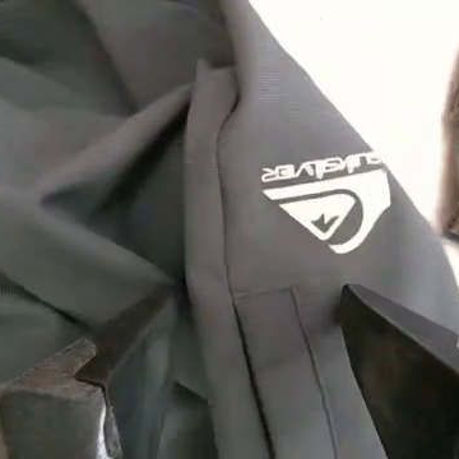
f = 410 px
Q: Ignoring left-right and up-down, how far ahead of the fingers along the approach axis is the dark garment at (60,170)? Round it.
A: 2 centimeters
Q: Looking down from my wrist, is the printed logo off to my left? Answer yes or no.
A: No
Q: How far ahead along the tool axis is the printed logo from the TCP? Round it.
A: 1 centimeter
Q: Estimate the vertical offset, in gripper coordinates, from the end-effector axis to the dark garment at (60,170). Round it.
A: Up: 3 centimeters
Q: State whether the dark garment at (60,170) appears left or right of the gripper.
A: Left
